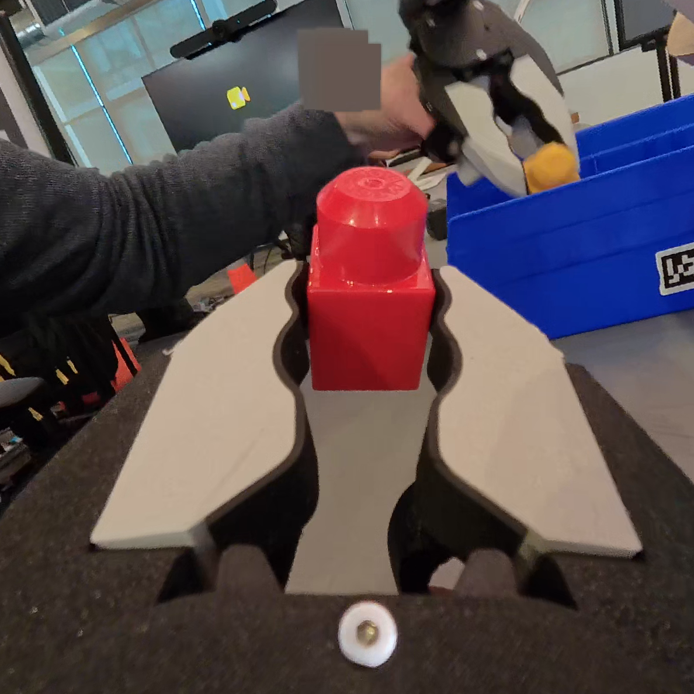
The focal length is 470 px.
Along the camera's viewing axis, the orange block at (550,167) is 29.0 centimeters out.
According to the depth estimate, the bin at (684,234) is 26.1 centimeters from the camera.
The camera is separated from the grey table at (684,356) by 25.4 centimeters.
